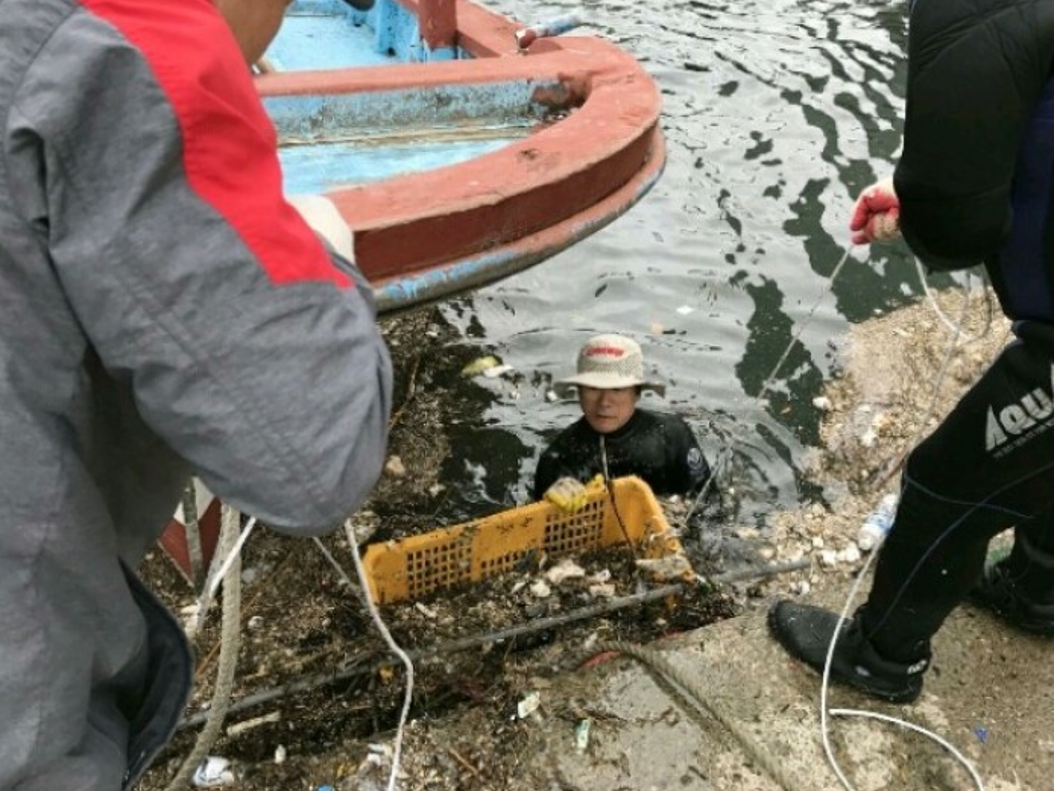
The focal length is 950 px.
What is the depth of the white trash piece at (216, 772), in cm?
265.2
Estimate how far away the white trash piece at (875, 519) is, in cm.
375.4
